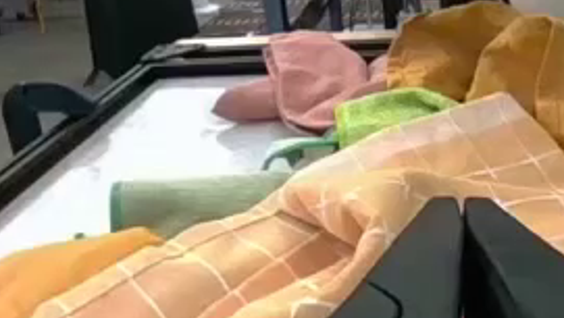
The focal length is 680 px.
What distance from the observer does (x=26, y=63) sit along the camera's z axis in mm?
4194

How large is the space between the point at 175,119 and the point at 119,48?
3.06m

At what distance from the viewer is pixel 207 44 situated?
2.929 ft

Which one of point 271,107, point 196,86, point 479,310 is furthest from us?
point 196,86

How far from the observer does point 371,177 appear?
0.33m

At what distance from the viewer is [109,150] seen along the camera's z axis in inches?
25.60

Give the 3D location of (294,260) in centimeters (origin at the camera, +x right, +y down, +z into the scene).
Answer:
(0.7, 4.9, 33.3)

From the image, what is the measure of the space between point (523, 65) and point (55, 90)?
1.526 feet

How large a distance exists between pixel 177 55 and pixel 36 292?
525 millimetres

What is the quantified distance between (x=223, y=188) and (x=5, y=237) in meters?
0.21

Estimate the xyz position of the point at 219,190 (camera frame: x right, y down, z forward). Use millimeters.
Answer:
(-33, 17, 399)

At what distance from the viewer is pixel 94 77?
12.596ft

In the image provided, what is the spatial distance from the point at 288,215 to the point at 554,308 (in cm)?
28.8

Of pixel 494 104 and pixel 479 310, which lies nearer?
pixel 479 310

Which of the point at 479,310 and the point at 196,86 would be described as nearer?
the point at 479,310

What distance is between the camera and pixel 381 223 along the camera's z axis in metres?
0.30

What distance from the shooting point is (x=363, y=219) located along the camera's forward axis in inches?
12.13

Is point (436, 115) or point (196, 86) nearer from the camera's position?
point (436, 115)

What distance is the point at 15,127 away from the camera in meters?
0.74

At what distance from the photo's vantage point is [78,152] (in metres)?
0.66

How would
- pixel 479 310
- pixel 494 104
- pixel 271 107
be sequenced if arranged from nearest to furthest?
1. pixel 479 310
2. pixel 494 104
3. pixel 271 107

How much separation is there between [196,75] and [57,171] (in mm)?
244

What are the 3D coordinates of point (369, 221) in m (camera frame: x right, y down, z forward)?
(0.040, 0.028, 0.304)
